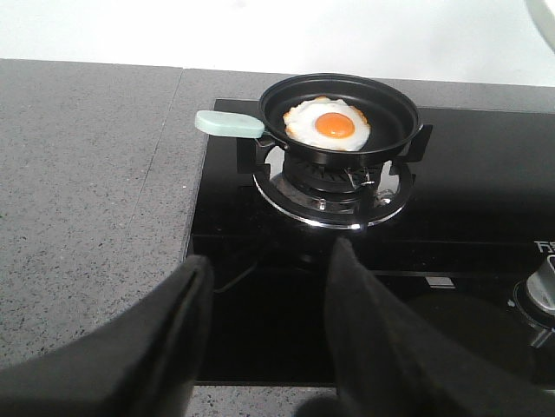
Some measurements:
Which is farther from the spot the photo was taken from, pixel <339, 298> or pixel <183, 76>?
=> pixel <183, 76>
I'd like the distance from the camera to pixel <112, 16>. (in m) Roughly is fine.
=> approximately 0.64m
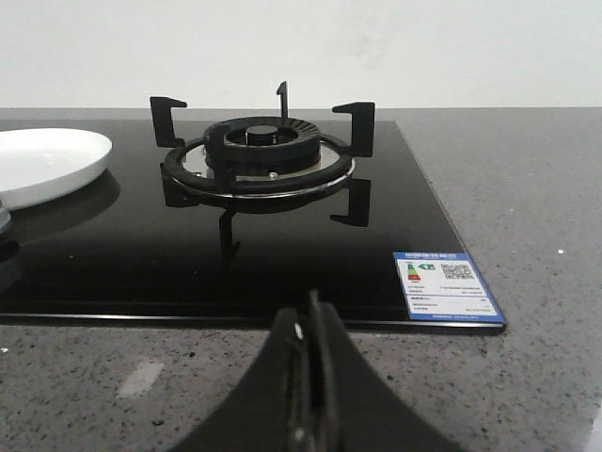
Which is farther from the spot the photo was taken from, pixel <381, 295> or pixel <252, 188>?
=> pixel <252, 188>
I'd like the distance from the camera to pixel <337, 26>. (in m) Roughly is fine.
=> approximately 0.65m
